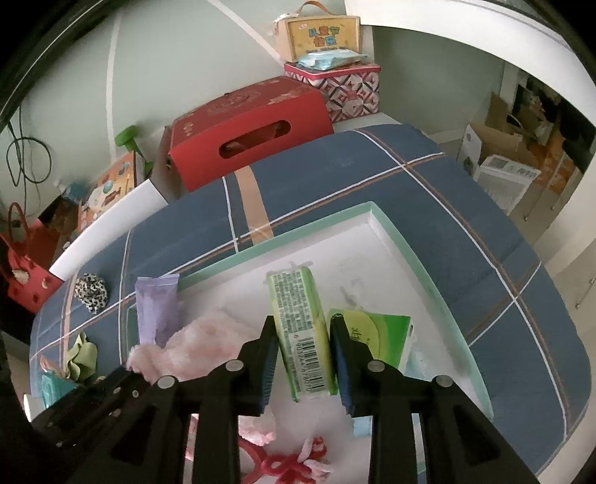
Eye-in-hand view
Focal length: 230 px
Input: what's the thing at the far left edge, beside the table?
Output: a red bag with handles
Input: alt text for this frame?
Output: A black gripper holds a green and white packet over a white tray on a table with a navy striped cloth.
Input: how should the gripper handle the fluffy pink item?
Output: Pinch a fold of it gently and lift straight up, since it looks soft and will deform.
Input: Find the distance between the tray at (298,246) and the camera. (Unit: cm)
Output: ~22.6 centimeters
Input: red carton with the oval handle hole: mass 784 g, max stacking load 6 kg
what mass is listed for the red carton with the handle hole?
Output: The red carton's mass is listed as 784 g.
